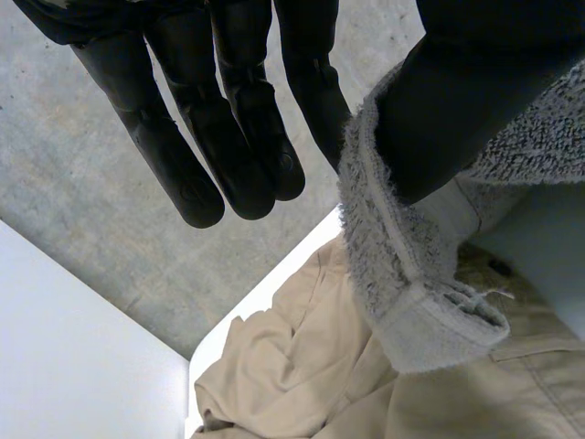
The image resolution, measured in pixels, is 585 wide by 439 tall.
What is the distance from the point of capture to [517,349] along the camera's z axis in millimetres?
220

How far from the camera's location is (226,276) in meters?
0.64

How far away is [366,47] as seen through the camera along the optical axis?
622 mm

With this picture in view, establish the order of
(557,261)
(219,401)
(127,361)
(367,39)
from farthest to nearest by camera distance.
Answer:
1. (367,39)
2. (127,361)
3. (219,401)
4. (557,261)

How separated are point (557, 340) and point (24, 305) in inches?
20.96

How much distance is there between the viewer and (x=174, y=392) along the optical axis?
20.66 inches

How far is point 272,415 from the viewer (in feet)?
1.03

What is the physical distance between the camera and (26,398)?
0.34 metres

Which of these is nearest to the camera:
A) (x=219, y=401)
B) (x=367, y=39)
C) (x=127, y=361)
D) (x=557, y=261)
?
(x=557, y=261)

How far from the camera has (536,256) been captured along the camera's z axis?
28.3 centimetres

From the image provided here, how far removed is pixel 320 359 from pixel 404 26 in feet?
1.92

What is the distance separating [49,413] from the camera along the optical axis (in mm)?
347

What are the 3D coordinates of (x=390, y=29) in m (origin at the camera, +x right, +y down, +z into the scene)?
(0.171, -0.339, 0.626)

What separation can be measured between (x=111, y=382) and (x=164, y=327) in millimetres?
192

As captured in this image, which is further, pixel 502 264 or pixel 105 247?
pixel 105 247

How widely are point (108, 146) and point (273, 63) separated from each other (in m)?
0.29

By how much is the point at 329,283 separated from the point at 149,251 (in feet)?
1.09

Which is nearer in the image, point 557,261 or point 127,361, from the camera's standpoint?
point 557,261

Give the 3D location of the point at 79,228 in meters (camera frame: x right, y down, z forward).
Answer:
(-0.338, 0.009, 0.562)

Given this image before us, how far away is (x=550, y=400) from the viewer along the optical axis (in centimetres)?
19.0

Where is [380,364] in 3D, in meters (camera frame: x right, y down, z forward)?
(0.068, 0.110, 0.277)

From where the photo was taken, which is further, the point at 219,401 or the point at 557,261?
the point at 219,401

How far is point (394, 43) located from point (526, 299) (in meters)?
0.53
